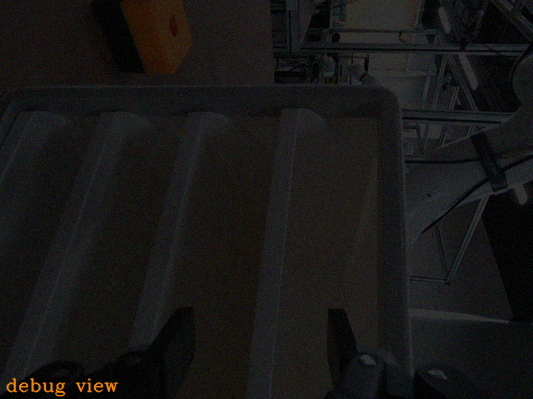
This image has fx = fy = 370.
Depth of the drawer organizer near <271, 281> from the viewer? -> The distance from the camera to the drawer organizer near <271, 281> is 19.9 centimeters.
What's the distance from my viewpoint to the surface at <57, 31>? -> The range from the camera to the surface at <57, 31> is 33.0 centimeters.
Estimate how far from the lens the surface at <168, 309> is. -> From the lens, the surface at <168, 309> is about 21.3 centimeters away.
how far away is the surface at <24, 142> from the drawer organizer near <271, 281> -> A string stretched from the drawer organizer near <271, 281> to the surface at <24, 142> would measure 21.5 centimeters.
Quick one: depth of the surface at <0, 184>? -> The depth of the surface at <0, 184> is 26.1 centimeters.
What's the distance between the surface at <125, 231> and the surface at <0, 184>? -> Between the surface at <125, 231> and the surface at <0, 184>, the distance is 9.0 centimeters.
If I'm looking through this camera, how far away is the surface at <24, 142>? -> Seen from the camera, the surface at <24, 142> lies at a depth of 27.7 centimeters.
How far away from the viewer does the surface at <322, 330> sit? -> The camera's distance to the surface at <322, 330> comes out to 21.5 centimeters.
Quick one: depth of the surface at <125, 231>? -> The camera's distance to the surface at <125, 231> comes out to 26.6 centimeters.
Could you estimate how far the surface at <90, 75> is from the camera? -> In camera coordinates, the surface at <90, 75> has a depth of 37.4 centimeters.
